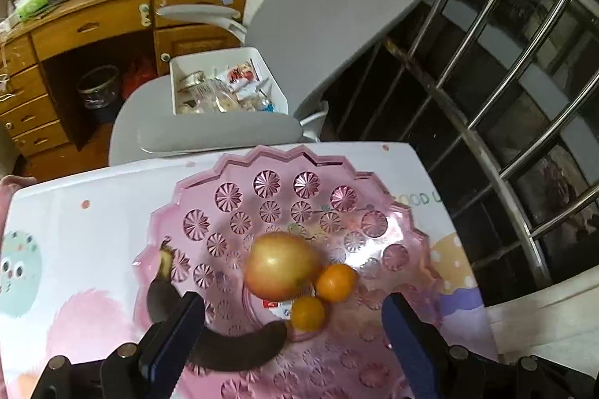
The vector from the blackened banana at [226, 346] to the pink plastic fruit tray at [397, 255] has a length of 0.192 metres.
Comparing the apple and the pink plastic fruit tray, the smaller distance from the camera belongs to the apple.
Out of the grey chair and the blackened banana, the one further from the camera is the grey chair.
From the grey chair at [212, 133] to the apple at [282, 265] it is 0.205 metres.
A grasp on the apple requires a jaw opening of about 0.067 metres.
